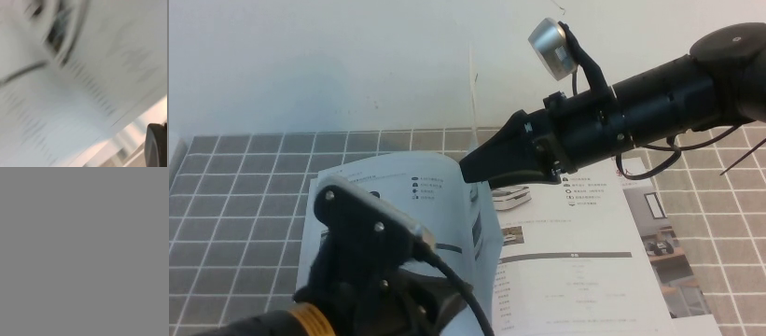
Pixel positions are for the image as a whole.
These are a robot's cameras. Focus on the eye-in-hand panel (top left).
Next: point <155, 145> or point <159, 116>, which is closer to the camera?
Point <155, 145>.
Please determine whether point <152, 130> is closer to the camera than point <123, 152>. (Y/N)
Y.
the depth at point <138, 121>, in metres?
0.317 metres.
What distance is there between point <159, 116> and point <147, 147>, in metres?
0.231 metres.
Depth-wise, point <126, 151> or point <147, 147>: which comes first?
Point <147, 147>.
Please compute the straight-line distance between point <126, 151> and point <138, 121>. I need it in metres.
0.049 metres.
